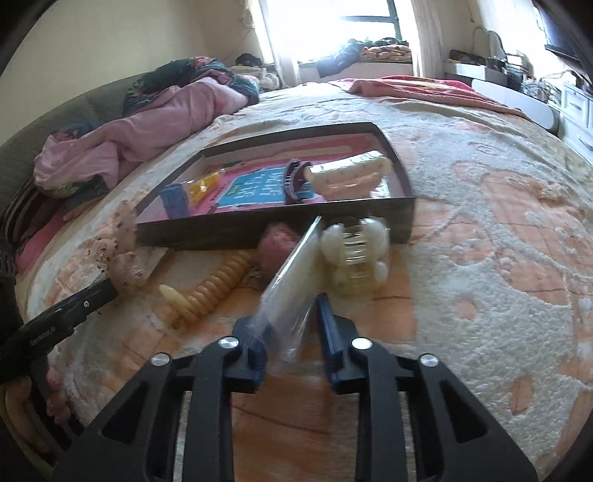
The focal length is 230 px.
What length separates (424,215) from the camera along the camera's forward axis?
0.178 metres

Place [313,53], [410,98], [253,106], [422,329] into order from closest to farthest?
[422,329], [410,98], [253,106], [313,53]

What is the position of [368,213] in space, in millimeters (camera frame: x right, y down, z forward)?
(49, -20, 144)

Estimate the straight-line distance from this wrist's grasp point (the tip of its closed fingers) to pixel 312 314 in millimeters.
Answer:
13

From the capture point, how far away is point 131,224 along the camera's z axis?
162 mm

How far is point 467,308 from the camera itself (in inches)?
3.99

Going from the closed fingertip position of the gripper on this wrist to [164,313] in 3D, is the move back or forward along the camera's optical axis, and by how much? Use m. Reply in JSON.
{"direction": "forward", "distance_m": 0.020}

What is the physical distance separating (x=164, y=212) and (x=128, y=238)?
5.36 inches

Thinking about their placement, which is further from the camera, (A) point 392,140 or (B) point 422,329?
(A) point 392,140

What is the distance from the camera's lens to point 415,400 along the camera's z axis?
0.056 meters

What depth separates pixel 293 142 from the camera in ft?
1.102

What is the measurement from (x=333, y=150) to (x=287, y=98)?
0.854m

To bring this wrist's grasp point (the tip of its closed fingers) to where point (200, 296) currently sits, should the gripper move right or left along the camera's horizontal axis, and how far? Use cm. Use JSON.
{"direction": "left", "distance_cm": 6.4}

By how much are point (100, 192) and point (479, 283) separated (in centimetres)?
89.1

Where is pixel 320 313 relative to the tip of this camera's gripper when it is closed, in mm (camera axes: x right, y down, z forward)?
(11, -4, -27)

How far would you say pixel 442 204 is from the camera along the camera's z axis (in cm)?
18.3

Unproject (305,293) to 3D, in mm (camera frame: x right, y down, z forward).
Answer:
(6, 26, 115)

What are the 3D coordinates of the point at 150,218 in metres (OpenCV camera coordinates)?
(-0.192, -0.034, 0.260)

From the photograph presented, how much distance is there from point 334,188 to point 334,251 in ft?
0.280

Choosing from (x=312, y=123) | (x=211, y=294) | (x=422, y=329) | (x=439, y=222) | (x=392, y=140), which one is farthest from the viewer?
(x=312, y=123)

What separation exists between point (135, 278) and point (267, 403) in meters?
0.131

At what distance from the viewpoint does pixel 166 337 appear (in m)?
0.131

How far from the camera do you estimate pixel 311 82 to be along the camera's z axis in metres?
2.106

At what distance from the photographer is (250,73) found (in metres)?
1.809

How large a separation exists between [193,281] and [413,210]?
0.174 meters

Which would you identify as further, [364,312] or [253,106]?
[253,106]
